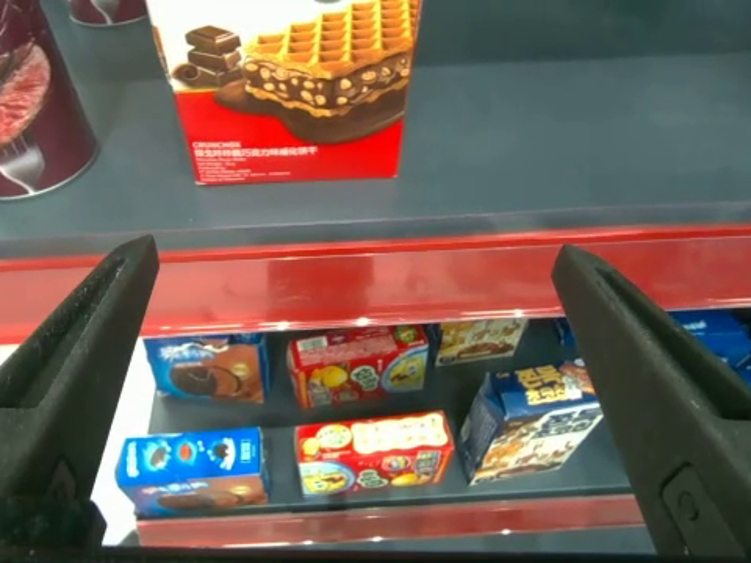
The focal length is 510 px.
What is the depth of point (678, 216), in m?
0.229
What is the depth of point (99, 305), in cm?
9.9
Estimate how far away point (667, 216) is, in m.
0.229
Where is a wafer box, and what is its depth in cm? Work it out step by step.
Location: (288, 69)
Endpoints: (176, 92), (406, 92)
Span in pixels = 406 - 176 = 230 px
True span ~ 9.5 cm
Depth = focal length * true span / span in pixels = 510 * 9.5 / 230 = 21.1 cm
